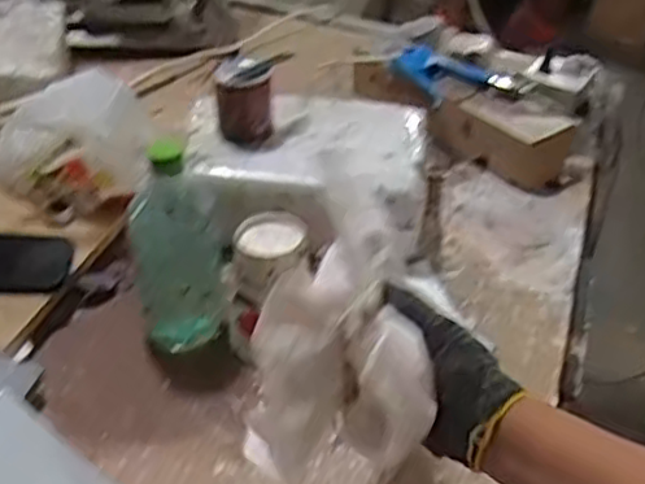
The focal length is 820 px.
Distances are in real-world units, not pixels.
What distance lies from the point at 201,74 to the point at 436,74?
1.162 ft

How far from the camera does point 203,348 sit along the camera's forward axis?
2.587ft

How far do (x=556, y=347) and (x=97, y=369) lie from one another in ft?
1.441

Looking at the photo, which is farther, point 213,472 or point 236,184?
point 236,184

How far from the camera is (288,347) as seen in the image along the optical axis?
0.555 m

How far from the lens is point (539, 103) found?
1013 mm

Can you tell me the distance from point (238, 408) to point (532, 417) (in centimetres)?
29.6

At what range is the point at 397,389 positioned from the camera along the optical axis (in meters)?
0.529

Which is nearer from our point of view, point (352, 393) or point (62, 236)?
point (352, 393)

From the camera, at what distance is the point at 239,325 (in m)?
0.775

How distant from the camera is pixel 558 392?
2.456 feet

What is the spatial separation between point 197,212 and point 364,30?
714 mm

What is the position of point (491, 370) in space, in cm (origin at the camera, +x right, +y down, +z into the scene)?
(11.2, 8.6, 54.2)

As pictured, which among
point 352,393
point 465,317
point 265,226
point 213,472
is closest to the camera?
point 352,393

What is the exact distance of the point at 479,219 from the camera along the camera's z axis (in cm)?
95.2

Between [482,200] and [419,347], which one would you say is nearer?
[419,347]

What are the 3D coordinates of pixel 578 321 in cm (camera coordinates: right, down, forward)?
(27.0, 8.4, 85.8)

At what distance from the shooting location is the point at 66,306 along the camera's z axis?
32.33 inches

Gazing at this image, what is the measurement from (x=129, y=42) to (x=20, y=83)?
1.125 feet

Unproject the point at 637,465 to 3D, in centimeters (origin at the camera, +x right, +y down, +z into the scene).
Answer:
(18.9, 13.4, 48.4)

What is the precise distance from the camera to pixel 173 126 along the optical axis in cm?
106.5

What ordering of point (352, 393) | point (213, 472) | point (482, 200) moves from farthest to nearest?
point (482, 200) → point (213, 472) → point (352, 393)

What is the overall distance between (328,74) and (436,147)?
22.5 cm
